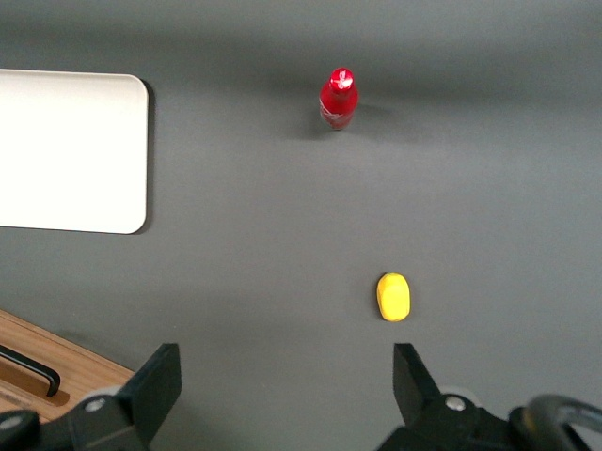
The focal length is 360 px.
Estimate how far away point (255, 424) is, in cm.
64.9
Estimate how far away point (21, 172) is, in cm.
62.6
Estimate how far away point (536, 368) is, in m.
0.620
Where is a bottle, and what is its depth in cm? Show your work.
Location: (340, 96)
Opposite edges: (320, 98), (357, 98)
Apparent span = 357 − 320 = 37 px
Actual span ≈ 4.9 cm
Depth = focal length × actual span / apparent span = 360 × 4.9 / 37 = 47.7 cm
